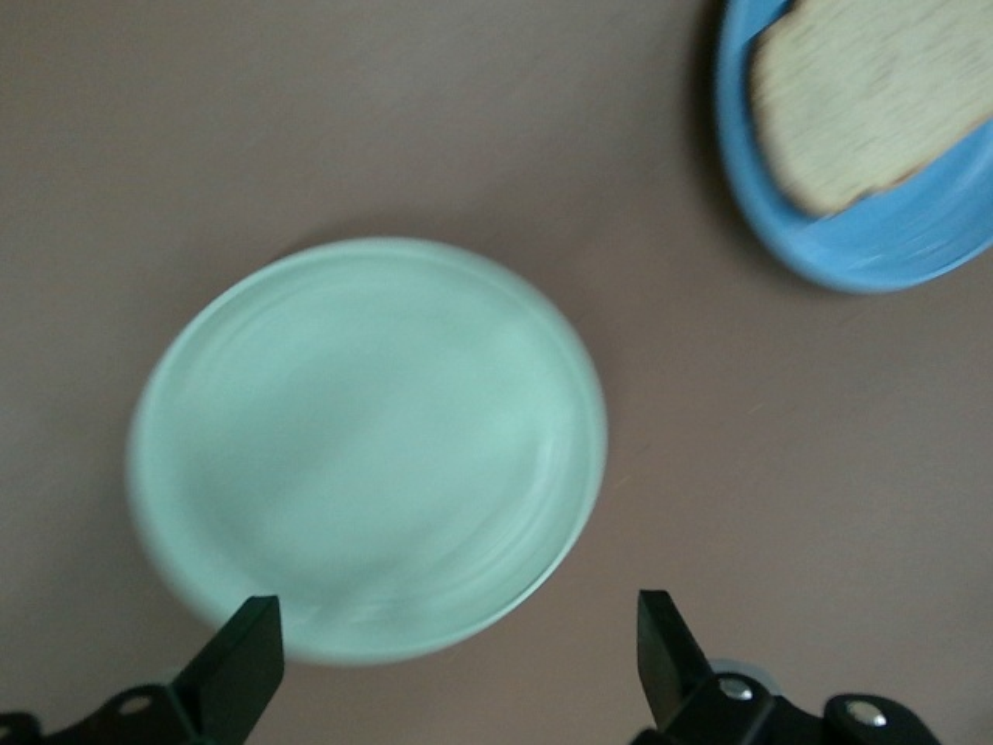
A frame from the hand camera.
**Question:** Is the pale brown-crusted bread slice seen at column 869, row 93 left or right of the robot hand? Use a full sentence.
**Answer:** Relative to the gripper, the pale brown-crusted bread slice seen at column 869, row 93 is on the right.

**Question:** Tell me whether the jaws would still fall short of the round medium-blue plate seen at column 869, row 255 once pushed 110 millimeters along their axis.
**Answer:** yep

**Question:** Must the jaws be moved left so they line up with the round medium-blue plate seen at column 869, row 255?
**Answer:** nope

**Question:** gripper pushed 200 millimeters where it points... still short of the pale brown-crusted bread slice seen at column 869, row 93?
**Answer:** nope

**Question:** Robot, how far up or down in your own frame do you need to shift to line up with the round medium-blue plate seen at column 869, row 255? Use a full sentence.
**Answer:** The up/down move of the end effector in its own frame that lines it up with the round medium-blue plate seen at column 869, row 255 is 112 millimeters up.

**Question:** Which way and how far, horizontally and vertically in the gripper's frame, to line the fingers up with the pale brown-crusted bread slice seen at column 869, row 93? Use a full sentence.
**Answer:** The alignment correction needed for the pale brown-crusted bread slice seen at column 869, row 93 in gripper coordinates is 168 millimeters right and 176 millimeters up.

